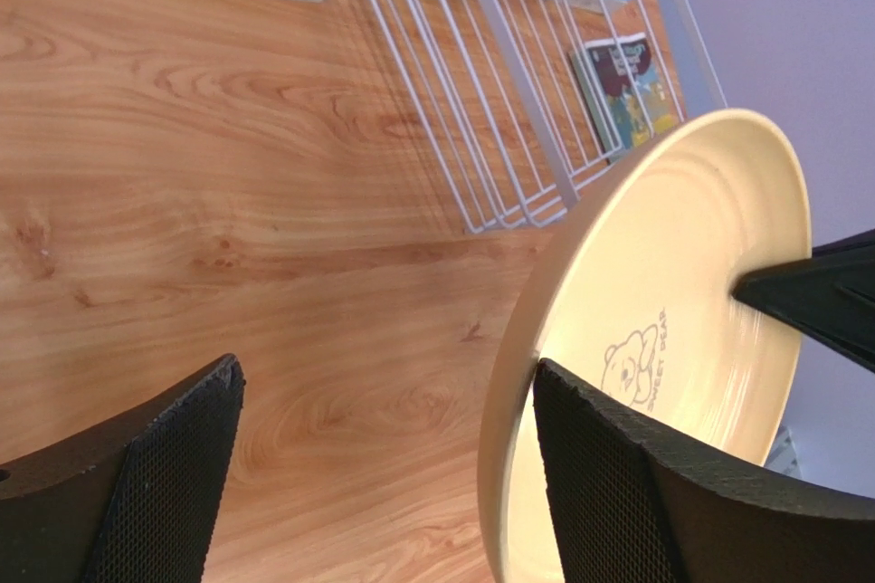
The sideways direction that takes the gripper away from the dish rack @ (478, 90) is left.
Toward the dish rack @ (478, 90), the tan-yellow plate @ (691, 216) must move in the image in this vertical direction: up.
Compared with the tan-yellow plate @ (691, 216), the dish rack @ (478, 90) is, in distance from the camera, farther.
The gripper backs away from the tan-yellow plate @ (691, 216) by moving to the left.
